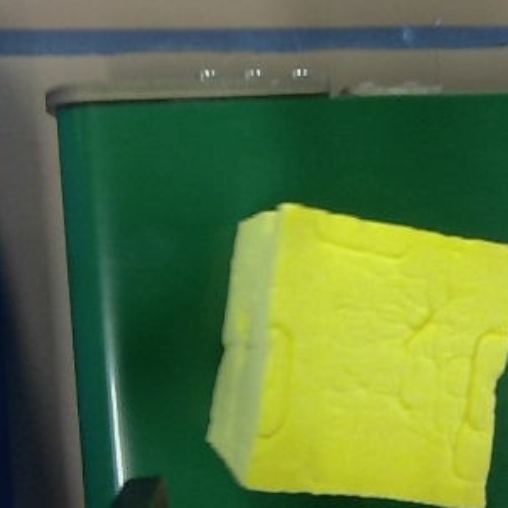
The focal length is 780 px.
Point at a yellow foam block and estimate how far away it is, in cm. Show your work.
Pixel: (367, 329)
Opposite edges: (343, 493), (382, 222)
Size in the image = √((382 - 343)² + (493 - 222)²) = 274 px
Real size ≈ 6.2 cm
Depth = focal length · real size / size in the image = 780 · 6.2 / 274 = 17.6 cm
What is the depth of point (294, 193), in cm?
23.3
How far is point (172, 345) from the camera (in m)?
0.222
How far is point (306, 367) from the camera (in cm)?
17.6
